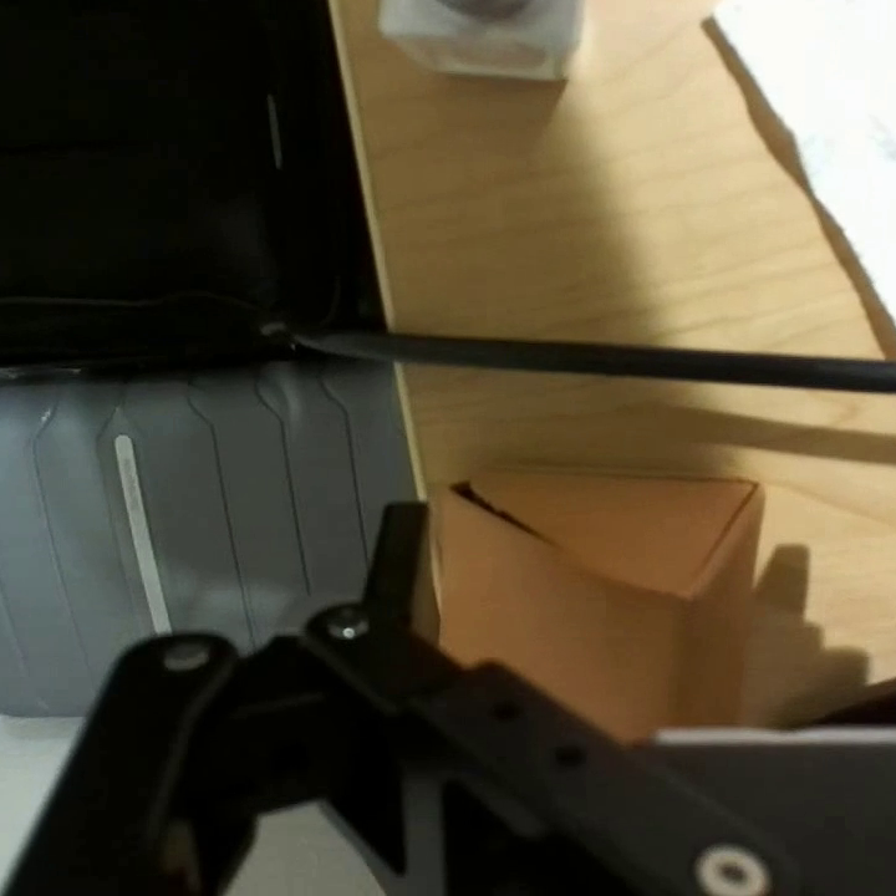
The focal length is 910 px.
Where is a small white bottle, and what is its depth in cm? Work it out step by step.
Position in the image: (503, 39)
Edges: (391, 40), (579, 40)
Size in the image = 579 − 391 = 188 px
Physical size ≈ 3.0 cm
Distance from the camera = focal length × physical size / size in the image = 910 × 3.0 / 188 = 14.5 cm
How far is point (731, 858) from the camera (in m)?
0.071
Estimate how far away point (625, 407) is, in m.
0.205
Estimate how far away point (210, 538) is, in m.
0.814
